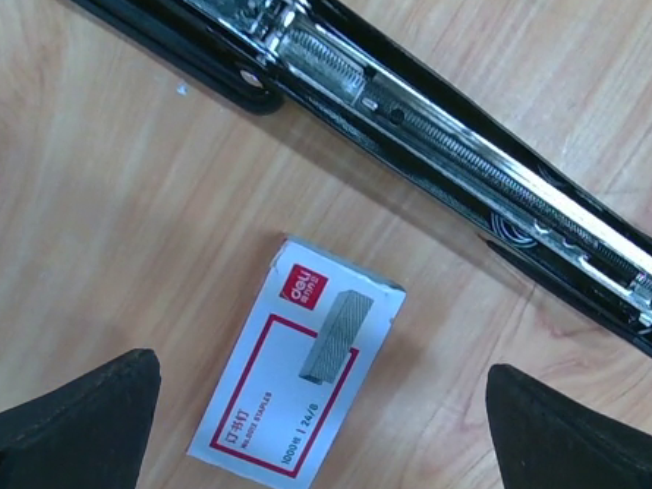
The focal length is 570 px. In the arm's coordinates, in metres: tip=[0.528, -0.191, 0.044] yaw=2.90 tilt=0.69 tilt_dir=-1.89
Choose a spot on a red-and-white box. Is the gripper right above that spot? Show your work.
Red-and-white box: pixel (323, 314)
Going straight down, the gripper lands at: (316, 358)
Offset right in the image ≈ 0.001 m
Offset up in the image ≈ 0.012 m
Image right, in the arm's axes = (cos(yaw), sin(yaw)) = (cos(2.90), sin(2.90)) = (-0.971, 0.239)
Image up, in the arm's axes = (-sin(yaw), cos(yaw)) = (-0.239, -0.971)
Move = offset right · image right + offset up · image up = 0.001 · (-0.971, 0.239) + 0.012 · (-0.239, -0.971) = (-0.004, -0.011) m
New position = tip + move = (0.528, -0.191) + (-0.004, -0.011) = (0.524, -0.202) m
Length of the move = √((-0.004)² + (-0.011)²) = 0.012 m
Lined up (within 0.02 m)? 0.012 < 0.02, so yes
